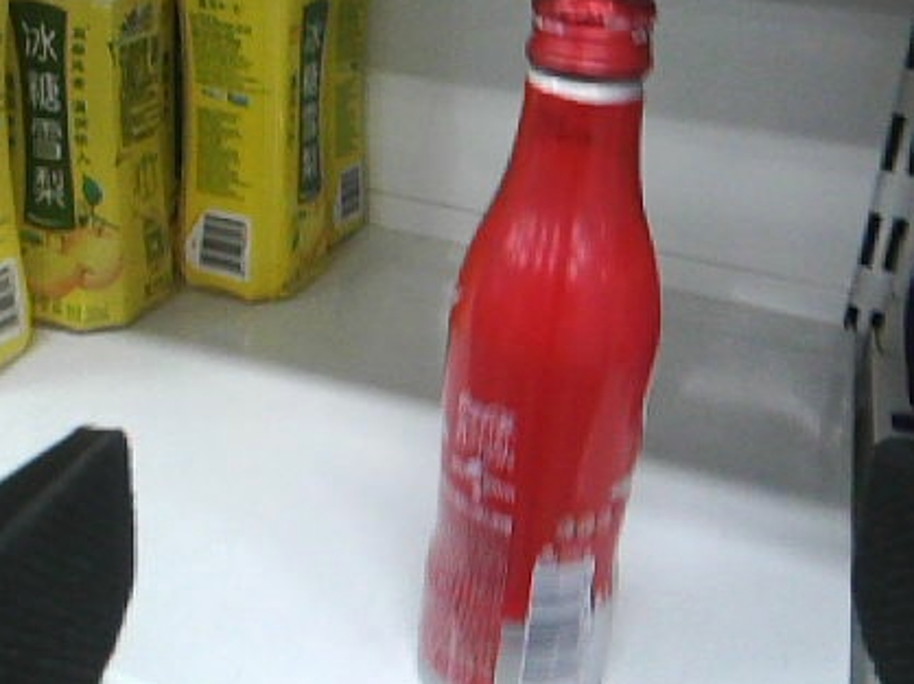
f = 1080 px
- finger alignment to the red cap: 2.0 cm to the right / 3.0 cm up
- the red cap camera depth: 23.2 cm
